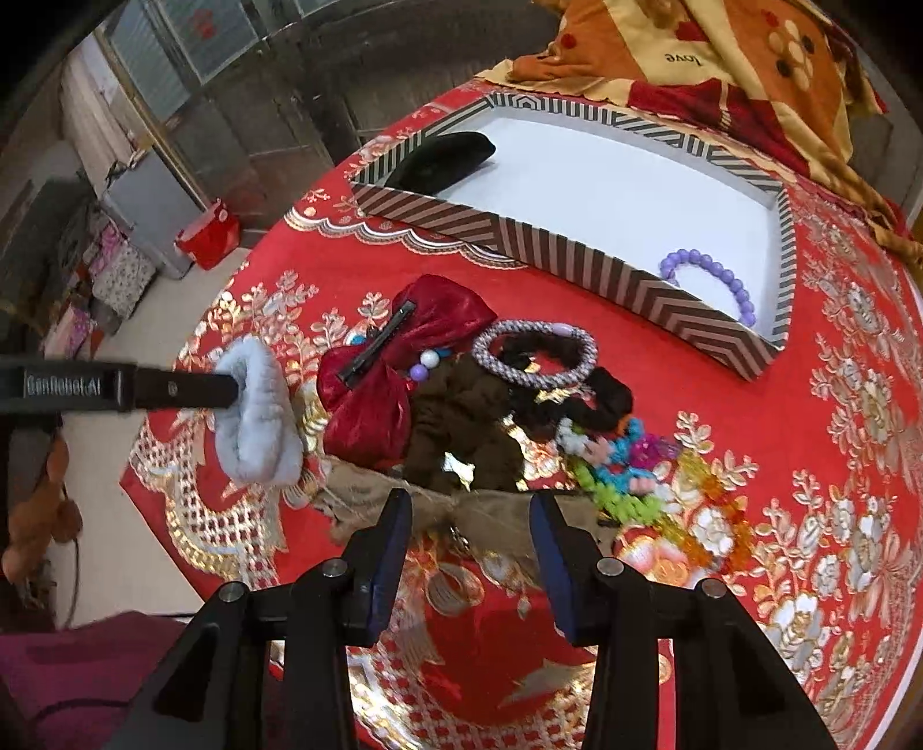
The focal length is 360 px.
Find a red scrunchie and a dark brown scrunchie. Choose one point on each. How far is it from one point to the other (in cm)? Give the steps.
Red scrunchie: at (367, 431), depth ≈ 16.0 cm
Dark brown scrunchie: at (460, 404), depth ≈ 16.2 cm
Offset in the image plane ≈ 4.5 cm
Depth offset = 16.2 − 16.0 = 0.2 cm
Total distance = √(offset in the image plane² + depth offset²) = √(4.5² + 0.2²) = 4.5 cm
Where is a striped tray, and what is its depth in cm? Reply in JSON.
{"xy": [713, 332], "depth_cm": 15.0}
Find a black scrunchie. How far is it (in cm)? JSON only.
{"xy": [540, 420], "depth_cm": 16.0}
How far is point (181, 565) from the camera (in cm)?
17.5
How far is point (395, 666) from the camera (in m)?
0.139
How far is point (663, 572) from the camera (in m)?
0.134
